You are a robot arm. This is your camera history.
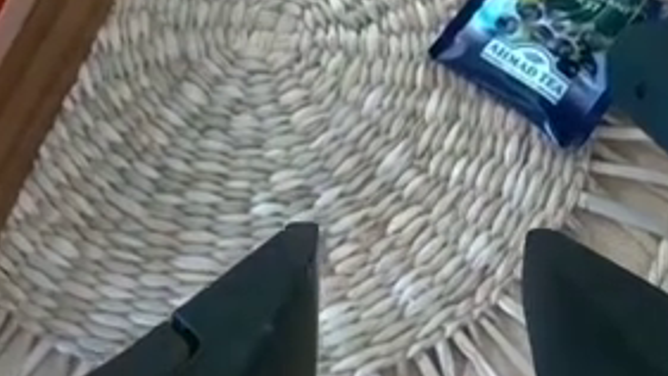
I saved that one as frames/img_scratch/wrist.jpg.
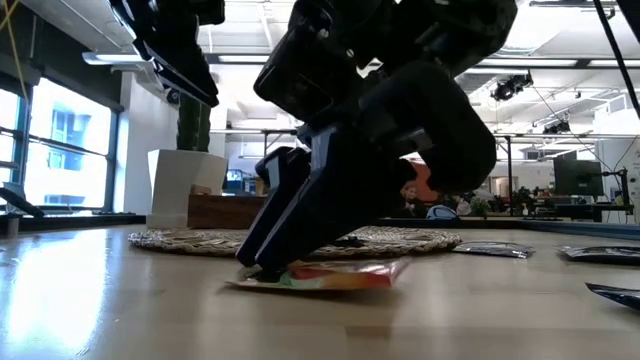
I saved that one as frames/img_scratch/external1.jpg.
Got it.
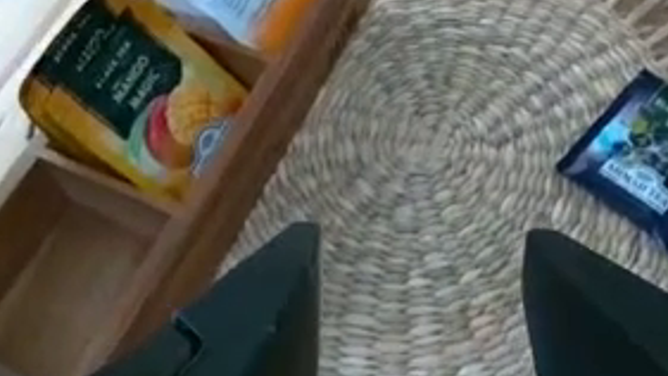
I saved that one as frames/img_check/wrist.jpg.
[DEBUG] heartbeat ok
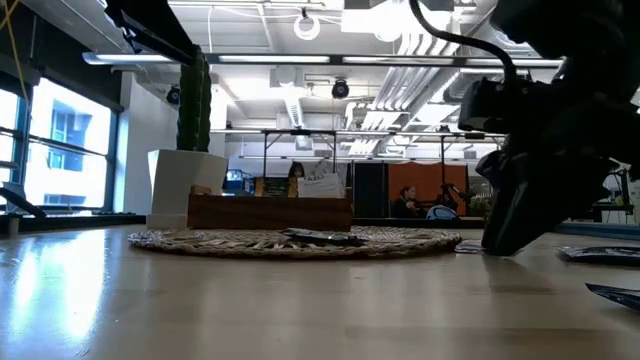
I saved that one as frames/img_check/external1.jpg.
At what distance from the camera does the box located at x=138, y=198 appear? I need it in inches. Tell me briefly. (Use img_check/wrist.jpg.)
11.7 inches from the camera.

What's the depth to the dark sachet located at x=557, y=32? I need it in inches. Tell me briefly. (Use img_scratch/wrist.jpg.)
10.7 inches.

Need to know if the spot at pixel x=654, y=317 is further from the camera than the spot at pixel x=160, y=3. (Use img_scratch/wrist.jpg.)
nope

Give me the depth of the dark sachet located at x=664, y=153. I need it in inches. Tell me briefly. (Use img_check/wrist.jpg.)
Around 13.0 inches.

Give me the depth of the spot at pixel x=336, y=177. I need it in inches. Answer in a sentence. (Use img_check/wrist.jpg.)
I'd estimate 13.4 inches.

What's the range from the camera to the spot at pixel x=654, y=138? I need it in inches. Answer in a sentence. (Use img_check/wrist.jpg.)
The depth is 13.2 inches.

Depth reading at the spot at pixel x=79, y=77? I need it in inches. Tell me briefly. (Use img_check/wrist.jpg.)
Maybe 11.4 inches.

